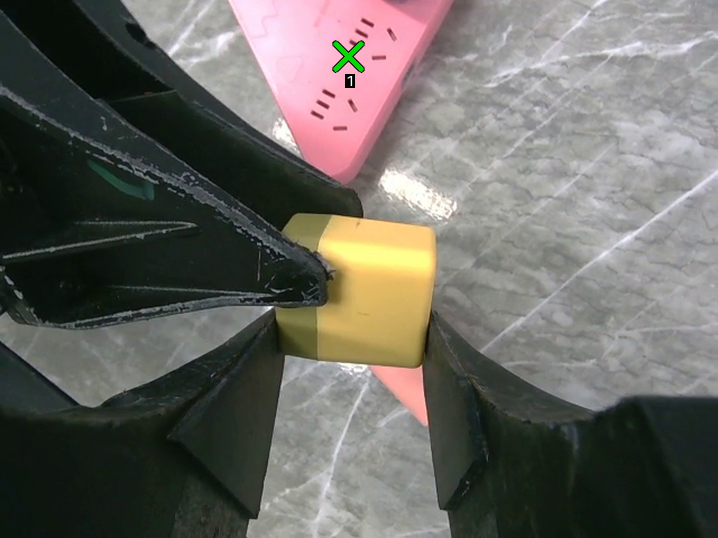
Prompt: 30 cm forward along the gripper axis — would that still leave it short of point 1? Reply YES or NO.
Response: NO.

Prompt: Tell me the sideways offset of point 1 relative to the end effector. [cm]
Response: left: 0.6

